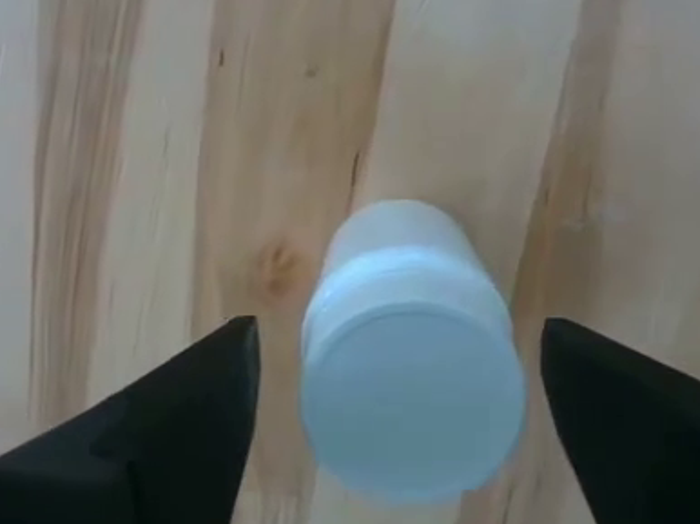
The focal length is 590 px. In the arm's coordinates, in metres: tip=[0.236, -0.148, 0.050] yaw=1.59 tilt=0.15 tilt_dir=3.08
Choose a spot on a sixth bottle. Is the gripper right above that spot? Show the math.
Sixth bottle: pixel (410, 354)
Going straight down, the gripper lands at: (403, 344)
Gap right in the image ~ -0.001 m
Gap up in the image ~ 0.008 m
Image right, in the arm's axes = (cos(yaw), sin(yaw)) = (cos(1.59), sin(1.59)) = (-0.019, 1.000)
Image up, in the arm's axes = (-sin(yaw), cos(yaw)) = (-1.000, -0.019)
Move = gap right * image right + gap up * image up = -0.001 * (-0.019, 1.000) + 0.008 * (-1.000, -0.019) = (-0.008, -0.001) m
Target = tip + move = (0.236, -0.148) + (-0.008, -0.001) = (0.228, -0.149) m
Length of the move = sqrt((-0.008)**2 + (-0.001)**2) = 0.008 m
Lined up (within 0.02 m)? 0.008 < 0.02, so yes
